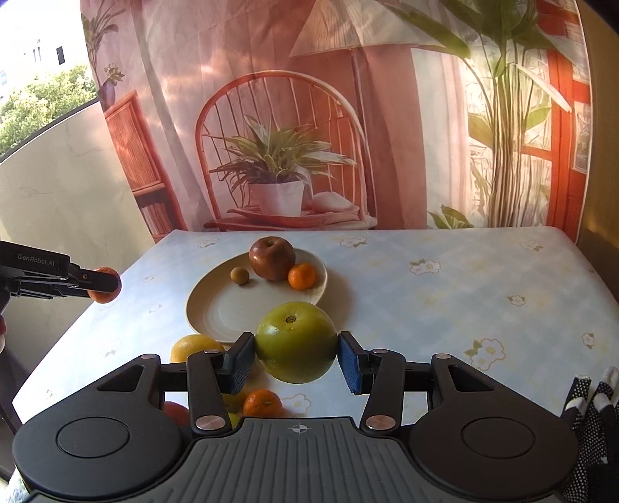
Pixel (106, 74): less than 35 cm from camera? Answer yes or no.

no

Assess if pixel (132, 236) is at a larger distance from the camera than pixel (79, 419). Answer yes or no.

yes

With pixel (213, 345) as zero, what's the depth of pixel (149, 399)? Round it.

-22 cm

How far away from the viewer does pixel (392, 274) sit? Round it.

38 cm

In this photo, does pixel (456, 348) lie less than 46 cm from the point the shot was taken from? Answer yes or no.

yes

